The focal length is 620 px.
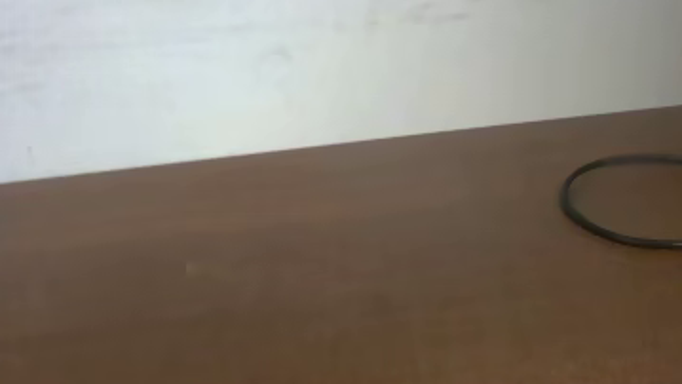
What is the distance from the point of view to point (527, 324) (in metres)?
0.355

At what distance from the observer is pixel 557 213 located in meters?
0.457

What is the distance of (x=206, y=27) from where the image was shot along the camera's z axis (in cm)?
59.3

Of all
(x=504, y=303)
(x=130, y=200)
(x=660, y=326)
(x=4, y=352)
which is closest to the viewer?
(x=660, y=326)

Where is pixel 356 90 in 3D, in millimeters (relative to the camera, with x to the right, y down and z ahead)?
(17, -99, 611)

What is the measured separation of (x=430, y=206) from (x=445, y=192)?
2.4 centimetres

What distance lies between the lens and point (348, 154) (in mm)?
609

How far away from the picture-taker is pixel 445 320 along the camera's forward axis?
0.372 meters

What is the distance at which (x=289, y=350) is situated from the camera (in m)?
0.373

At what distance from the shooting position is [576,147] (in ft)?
1.803

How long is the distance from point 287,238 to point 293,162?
140 mm

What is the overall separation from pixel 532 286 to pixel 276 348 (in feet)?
0.543

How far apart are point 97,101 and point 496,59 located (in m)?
0.388

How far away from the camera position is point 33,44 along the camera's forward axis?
610 millimetres

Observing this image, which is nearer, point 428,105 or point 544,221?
point 544,221

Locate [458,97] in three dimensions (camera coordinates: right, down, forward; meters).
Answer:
(0.119, -0.094, 0.609)

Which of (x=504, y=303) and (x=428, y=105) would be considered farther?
(x=428, y=105)

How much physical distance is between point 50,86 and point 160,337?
333 mm

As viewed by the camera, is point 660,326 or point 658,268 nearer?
point 660,326

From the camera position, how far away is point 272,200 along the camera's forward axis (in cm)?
55.1

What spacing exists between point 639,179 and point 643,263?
12.0cm

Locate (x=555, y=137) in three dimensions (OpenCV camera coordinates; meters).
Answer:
(0.207, -0.052, 0.573)

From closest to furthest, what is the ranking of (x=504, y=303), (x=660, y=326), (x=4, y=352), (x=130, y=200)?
(x=660, y=326) → (x=504, y=303) → (x=4, y=352) → (x=130, y=200)
